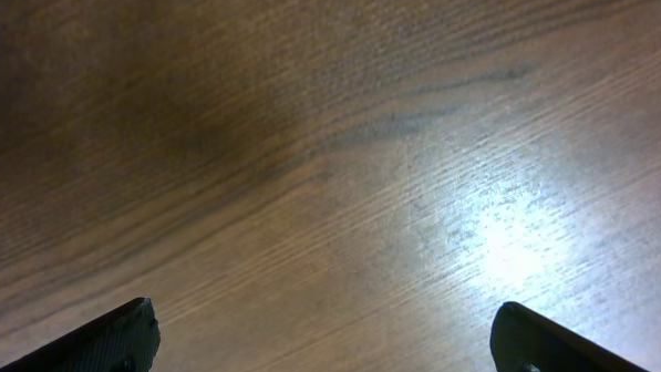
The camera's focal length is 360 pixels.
(1) Need the closer of the spot at x=382, y=348 and the spot at x=215, y=194 to the camera.
Solution: The spot at x=215, y=194
(2) From this vantage point, how far off is the spot at x=117, y=324?
Solution: About 0.076 m
(3) the depth at the spot at x=364, y=264?
Solution: About 0.172 m
(4) Does the spot at x=156, y=200 fall at a range of less than 0.2 m from the camera? (yes/no)
Solution: Yes
(5) From where this photo was taken, how far away is the spot at x=176, y=179?
Solution: About 0.153 m
